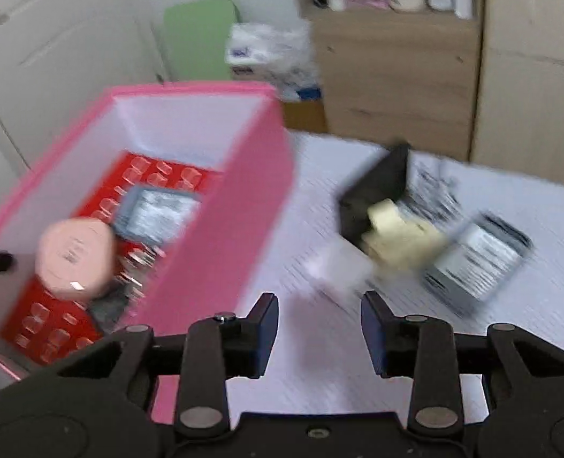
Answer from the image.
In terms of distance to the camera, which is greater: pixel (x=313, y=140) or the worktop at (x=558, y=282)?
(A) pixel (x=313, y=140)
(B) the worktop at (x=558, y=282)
A
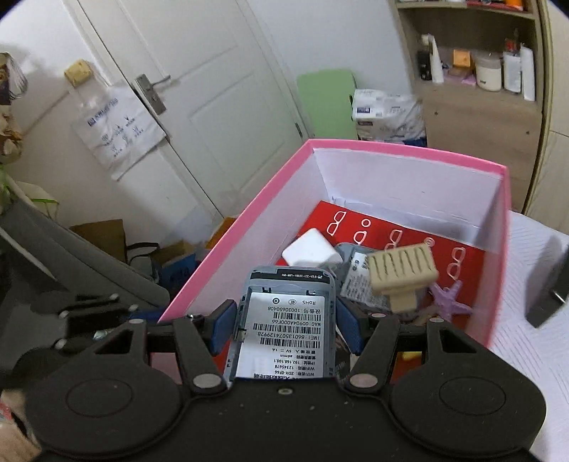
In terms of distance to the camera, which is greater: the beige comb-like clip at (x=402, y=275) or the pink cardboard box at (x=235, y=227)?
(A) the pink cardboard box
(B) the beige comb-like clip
A
